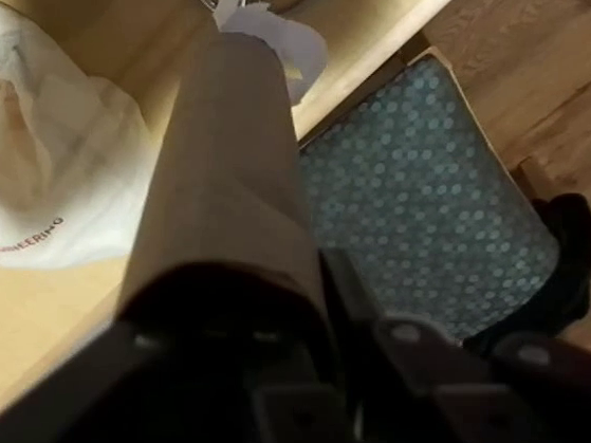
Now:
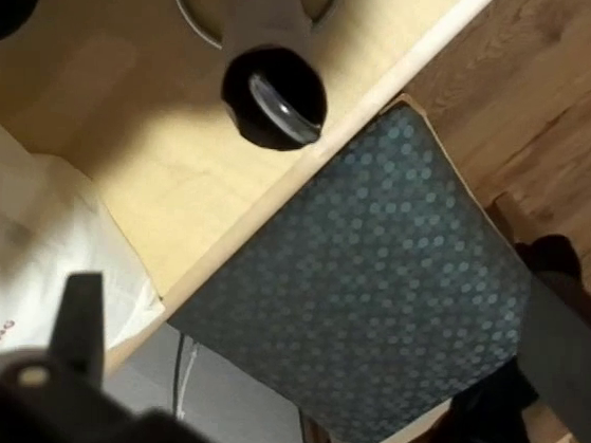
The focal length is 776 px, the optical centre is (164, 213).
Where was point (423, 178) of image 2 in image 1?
[445, 127]
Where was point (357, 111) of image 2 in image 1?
[379, 48]
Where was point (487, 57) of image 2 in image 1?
[521, 22]
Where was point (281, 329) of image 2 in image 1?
hidden
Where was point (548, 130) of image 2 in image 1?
[577, 96]
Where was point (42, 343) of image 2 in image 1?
[86, 242]
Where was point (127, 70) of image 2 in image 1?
[173, 1]
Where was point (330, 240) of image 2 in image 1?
[353, 183]
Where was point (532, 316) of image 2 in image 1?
on the gripper
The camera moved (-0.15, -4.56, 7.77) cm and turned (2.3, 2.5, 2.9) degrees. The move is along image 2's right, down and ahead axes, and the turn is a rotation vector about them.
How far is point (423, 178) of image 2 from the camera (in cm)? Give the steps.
In image 1: (445, 127)
Lens distortion: small
With the camera's turn undone = (445, 127) rotated by (-2.3, -2.5, -2.9) degrees = (402, 146)
Disparity in y = 146 - 178 = -32 px
Pixels from centre = 146 - 213 = -67 px
Depth = (focal length * move down - pixels from centre * move ahead) / disparity = (776 * (-4.56) - (-67) * 7.77) / (-32) = (-3538.56 - (-520.59)) / (-32) = -3017.97 / (-32) = 94.3 cm
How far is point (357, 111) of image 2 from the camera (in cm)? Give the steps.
In image 1: (379, 48)
Lens distortion: small
With the camera's turn undone = (379, 48) rotated by (-2.3, -2.5, -2.9) degrees = (334, 72)
Disparity in y = 72 - 111 = -39 px
Pixels from centre = 72 - 213 = -141 px
Depth = (focal length * move down - pixels from centre * move ahead) / disparity = (776 * (-4.56) - (-141) * 7.77) / (-39) = (-3538.56 - (-1095.57)) / (-39) = -2442.99 / (-39) = 62.6 cm
